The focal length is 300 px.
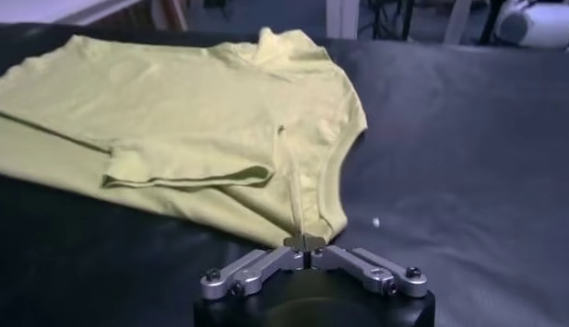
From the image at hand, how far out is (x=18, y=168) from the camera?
333mm

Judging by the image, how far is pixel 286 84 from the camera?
1.399 feet

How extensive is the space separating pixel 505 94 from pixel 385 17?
280.4cm

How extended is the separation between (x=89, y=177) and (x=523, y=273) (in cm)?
39.3

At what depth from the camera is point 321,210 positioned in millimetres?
260

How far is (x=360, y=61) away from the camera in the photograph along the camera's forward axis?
465 mm

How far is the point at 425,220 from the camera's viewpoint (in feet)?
0.82

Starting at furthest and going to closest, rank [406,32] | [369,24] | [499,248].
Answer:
[369,24]
[406,32]
[499,248]

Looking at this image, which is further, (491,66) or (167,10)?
(167,10)

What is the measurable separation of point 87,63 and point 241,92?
0.32 m

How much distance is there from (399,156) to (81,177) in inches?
13.00

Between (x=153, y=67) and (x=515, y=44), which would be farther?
(x=515, y=44)

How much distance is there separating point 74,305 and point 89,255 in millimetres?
42

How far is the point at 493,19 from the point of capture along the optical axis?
1.88 m

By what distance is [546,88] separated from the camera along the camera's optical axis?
1.231ft

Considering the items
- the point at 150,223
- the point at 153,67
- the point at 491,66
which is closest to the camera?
the point at 150,223

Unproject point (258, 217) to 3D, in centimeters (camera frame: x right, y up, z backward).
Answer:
(-2.3, -4.8, -26.7)

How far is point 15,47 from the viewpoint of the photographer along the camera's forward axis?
622 millimetres

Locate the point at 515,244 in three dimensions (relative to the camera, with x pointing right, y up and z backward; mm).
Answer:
(177, -62, -228)

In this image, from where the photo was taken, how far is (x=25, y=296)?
23.2 centimetres

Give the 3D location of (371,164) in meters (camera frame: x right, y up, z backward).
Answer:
(0.087, -0.001, -0.303)

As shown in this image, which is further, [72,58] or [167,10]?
[167,10]

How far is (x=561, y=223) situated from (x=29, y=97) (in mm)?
659
